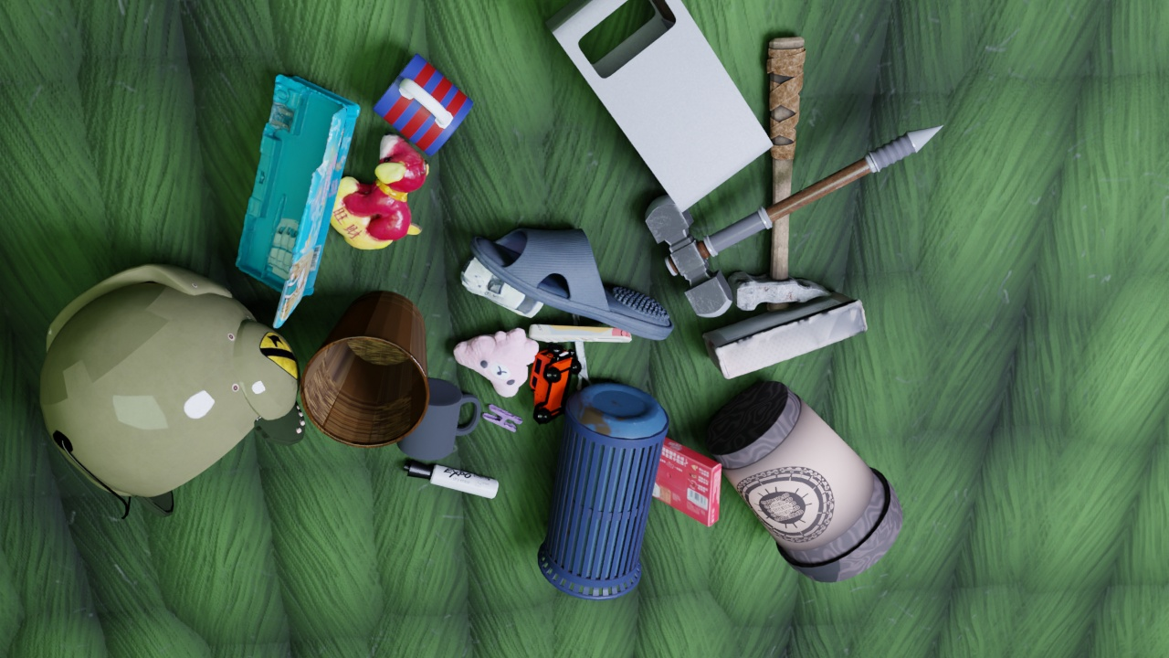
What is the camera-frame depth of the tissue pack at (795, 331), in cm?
103.1
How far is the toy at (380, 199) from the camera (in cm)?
93.0
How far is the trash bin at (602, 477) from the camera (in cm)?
106.6
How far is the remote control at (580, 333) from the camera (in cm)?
101.4
